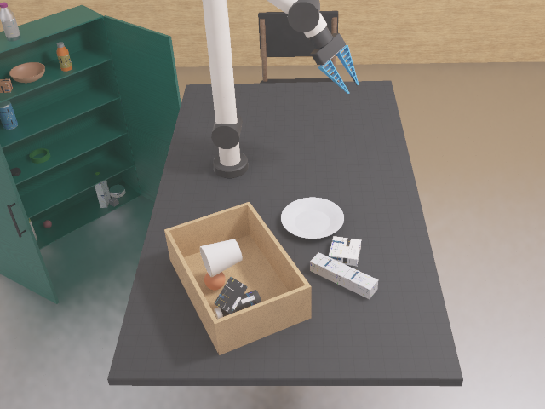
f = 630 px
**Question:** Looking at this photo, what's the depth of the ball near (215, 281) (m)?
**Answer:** 1.71 metres.

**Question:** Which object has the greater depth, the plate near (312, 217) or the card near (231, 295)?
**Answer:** The plate.

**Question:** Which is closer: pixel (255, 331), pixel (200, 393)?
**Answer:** Pixel (255, 331).

